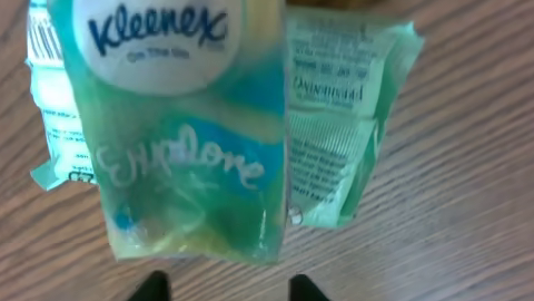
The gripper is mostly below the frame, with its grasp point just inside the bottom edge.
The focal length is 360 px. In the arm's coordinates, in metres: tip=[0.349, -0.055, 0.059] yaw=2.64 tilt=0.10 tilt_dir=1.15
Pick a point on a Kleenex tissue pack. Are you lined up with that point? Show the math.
Kleenex tissue pack: pixel (177, 117)
Going straight down, the gripper lands at: (238, 263)
Offset right in the picture ~ -0.015 m
Offset up in the picture ~ 0.044 m
Picture right, in the arm's axes = (cos(yaw), sin(yaw)) = (cos(2.64), sin(2.64)) = (-0.877, 0.481)
Picture up, in the arm's axes = (-sin(yaw), cos(yaw)) = (-0.481, -0.877)
Move = offset right * picture right + offset up * picture up = -0.015 * (-0.877, 0.481) + 0.044 * (-0.481, -0.877) = (-0.008, -0.046) m
Goal = tip + move = (0.349, -0.055) + (-0.008, -0.046) = (0.341, -0.101) m
Length of the move = sqrt((-0.008)**2 + (-0.046)**2) = 0.047 m
Lined up (within 0.02 m)? 0.047 >= 0.02, so no
